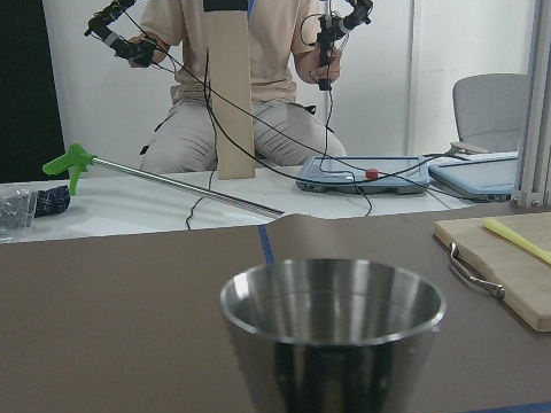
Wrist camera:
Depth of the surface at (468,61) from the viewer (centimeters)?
267.5 centimeters

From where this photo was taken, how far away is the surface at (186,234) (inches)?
27.9 inches

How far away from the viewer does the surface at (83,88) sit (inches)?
95.9 inches

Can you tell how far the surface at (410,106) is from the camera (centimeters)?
269.8 centimeters

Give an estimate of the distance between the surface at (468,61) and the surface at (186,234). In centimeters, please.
238.0 centimeters

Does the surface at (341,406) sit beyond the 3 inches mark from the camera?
yep

